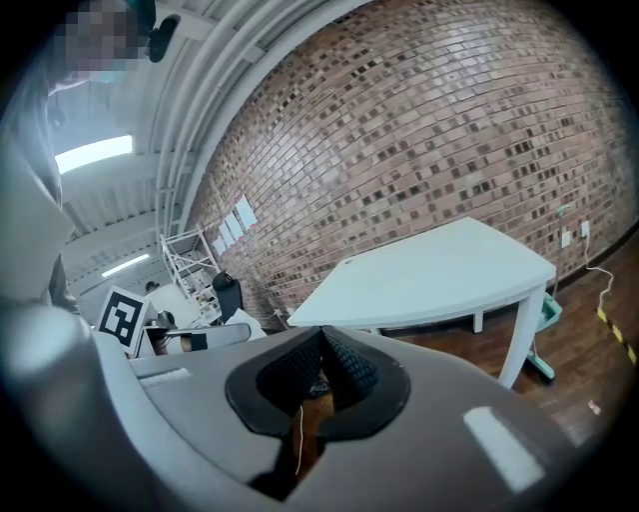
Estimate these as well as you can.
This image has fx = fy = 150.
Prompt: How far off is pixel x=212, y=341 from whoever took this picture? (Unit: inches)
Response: 5.5 in.

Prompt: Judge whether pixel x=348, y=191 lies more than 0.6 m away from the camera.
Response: Yep.

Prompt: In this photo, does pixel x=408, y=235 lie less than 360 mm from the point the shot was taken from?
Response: Nope.

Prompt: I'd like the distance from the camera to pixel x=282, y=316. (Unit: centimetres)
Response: 168.6 cm.

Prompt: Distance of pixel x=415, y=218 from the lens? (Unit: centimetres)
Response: 73.3 cm.

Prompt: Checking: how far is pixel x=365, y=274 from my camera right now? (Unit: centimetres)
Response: 64.2 cm.

